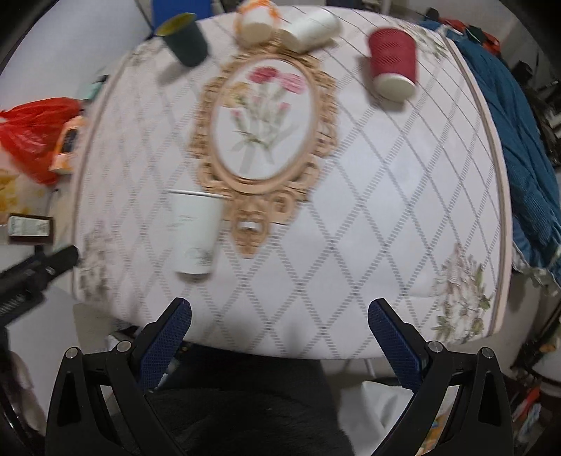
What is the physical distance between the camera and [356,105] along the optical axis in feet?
0.837

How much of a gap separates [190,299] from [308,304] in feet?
0.528

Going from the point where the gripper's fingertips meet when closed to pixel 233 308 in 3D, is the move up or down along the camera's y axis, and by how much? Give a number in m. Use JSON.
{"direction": "down", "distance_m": 0.054}

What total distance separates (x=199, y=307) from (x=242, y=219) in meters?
0.134

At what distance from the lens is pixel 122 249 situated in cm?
29.5

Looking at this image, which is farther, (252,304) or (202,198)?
(252,304)

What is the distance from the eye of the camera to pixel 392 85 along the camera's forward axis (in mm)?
214

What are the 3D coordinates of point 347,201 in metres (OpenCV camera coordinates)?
(0.085, -0.045, 0.254)

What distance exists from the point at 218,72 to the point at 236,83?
0.054m

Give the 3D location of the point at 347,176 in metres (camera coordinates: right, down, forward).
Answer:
(0.087, -0.078, 0.255)

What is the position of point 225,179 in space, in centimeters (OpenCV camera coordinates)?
(-7.0, -7.8, 27.4)

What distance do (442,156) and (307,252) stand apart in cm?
25.3

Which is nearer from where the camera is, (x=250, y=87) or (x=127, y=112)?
(x=250, y=87)

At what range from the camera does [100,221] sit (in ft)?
1.004

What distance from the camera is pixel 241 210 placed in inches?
10.64

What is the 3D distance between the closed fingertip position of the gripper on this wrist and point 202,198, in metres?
0.137

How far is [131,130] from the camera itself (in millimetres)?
304

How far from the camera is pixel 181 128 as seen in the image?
0.944 ft

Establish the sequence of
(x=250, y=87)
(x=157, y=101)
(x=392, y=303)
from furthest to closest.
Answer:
(x=157, y=101)
(x=250, y=87)
(x=392, y=303)

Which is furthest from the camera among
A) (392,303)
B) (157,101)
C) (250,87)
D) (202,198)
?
(157,101)

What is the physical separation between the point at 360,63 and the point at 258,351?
0.474 m

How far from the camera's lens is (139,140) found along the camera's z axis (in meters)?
0.299

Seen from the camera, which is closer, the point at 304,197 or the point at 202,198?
the point at 202,198

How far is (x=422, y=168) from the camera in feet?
0.792

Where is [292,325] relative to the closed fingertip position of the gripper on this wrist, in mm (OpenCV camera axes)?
(16, 73, 128)

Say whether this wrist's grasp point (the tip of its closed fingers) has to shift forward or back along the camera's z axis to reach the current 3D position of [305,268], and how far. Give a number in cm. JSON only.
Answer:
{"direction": "forward", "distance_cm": 12.9}

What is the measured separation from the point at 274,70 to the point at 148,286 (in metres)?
0.395
